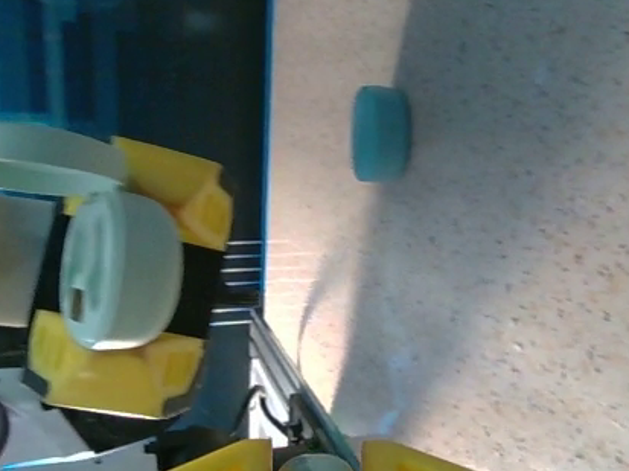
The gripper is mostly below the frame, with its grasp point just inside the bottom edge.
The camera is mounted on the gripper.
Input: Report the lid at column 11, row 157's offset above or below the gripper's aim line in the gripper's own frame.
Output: up 0.035 m
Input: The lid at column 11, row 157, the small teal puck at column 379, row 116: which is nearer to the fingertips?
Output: lid
